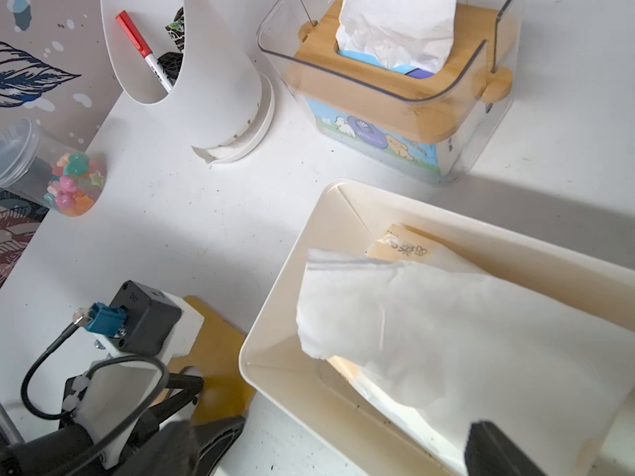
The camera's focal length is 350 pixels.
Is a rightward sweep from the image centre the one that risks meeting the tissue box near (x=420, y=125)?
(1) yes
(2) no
1
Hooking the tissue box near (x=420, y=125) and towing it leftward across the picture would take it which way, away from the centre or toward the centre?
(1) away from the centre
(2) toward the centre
2
